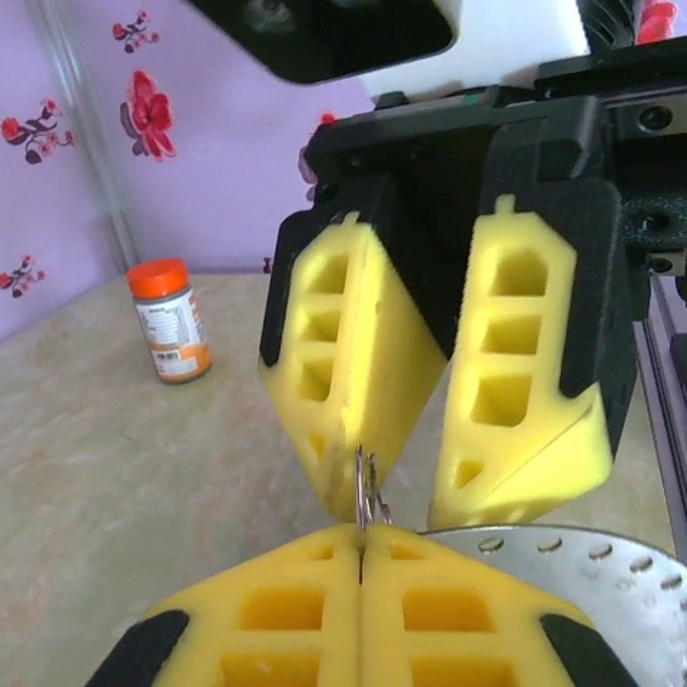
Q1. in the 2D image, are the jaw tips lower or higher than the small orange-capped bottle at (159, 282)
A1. lower

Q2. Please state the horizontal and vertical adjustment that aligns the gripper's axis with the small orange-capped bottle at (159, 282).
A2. 17.9 cm to the left, 12.0 cm down

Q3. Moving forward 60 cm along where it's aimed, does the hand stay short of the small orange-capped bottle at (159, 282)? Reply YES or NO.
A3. NO

